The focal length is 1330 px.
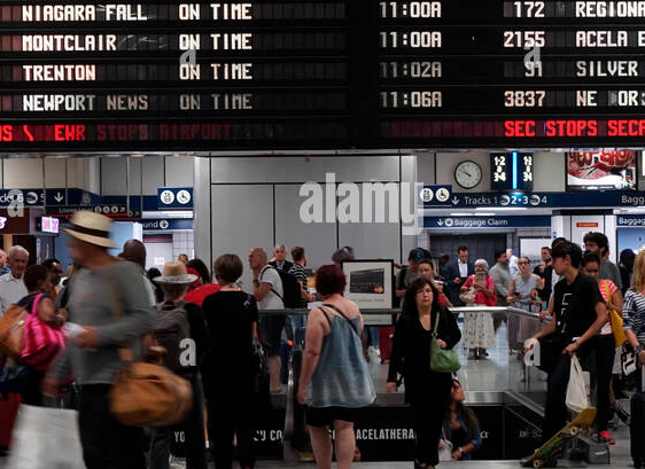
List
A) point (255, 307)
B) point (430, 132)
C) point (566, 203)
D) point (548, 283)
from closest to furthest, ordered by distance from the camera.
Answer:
point (430, 132) → point (255, 307) → point (548, 283) → point (566, 203)

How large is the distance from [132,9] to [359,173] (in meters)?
8.90

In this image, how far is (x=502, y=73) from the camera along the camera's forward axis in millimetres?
8442

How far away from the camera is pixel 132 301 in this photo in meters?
7.08

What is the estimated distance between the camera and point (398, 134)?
8.38m

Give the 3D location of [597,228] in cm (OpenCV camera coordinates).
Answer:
(730, -15, 3503)

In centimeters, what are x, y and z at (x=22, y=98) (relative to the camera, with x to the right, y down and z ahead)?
(-188, -86, 842)

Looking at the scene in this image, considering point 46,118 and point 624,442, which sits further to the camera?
point 624,442

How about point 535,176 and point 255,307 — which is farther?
point 535,176

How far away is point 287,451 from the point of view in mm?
12052

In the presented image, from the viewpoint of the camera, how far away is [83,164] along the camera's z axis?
30504 millimetres

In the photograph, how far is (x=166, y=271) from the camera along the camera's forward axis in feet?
35.9

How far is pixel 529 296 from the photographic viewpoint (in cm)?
2147

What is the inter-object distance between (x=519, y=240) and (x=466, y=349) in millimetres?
20466

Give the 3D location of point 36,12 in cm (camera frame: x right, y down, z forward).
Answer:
(-182, -141, 852)

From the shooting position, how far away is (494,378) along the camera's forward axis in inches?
573

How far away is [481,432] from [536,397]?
0.76 m

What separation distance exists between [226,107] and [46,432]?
2.46 meters

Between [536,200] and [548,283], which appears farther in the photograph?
[536,200]

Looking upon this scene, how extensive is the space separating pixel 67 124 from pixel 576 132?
10.6 feet

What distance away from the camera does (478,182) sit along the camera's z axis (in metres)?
33.8

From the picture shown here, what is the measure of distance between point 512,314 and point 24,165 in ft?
58.1

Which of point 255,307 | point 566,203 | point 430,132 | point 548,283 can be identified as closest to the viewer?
point 430,132
